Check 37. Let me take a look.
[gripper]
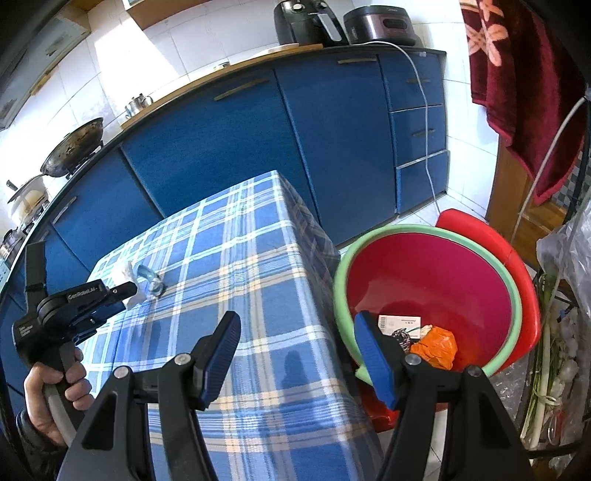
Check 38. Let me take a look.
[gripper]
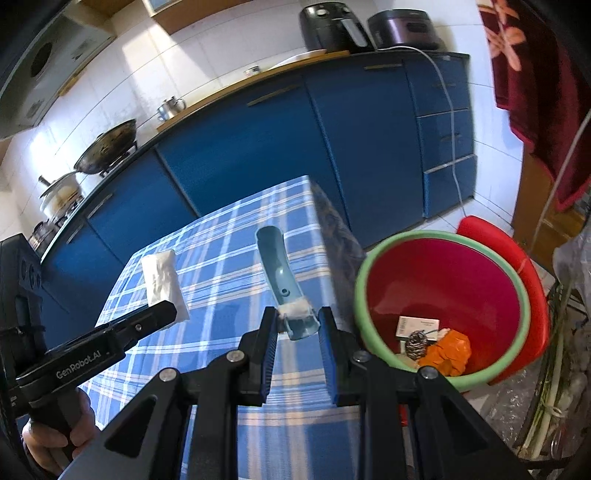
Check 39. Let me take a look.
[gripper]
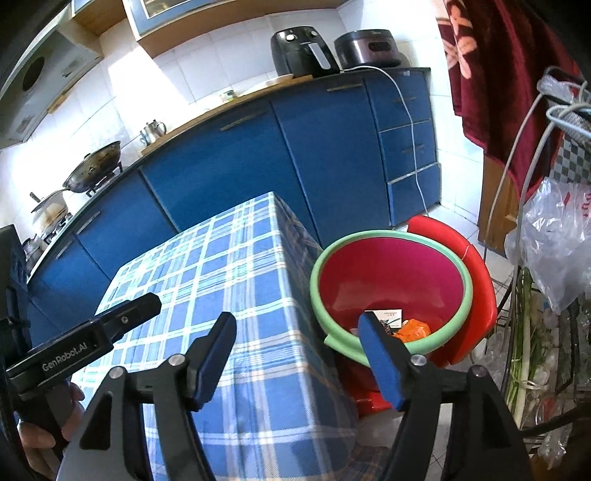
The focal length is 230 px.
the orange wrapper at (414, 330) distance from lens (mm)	392
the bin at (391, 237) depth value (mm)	392
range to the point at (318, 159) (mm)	755
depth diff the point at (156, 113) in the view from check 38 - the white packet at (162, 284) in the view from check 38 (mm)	609
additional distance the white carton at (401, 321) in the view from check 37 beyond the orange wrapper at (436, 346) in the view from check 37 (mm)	86
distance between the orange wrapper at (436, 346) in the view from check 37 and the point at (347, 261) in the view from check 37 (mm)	242
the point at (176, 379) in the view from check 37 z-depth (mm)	62
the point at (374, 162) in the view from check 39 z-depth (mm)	838
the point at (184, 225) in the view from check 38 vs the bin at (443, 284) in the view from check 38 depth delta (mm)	324
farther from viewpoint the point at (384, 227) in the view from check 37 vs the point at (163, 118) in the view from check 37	point at (163, 118) in the view from check 37
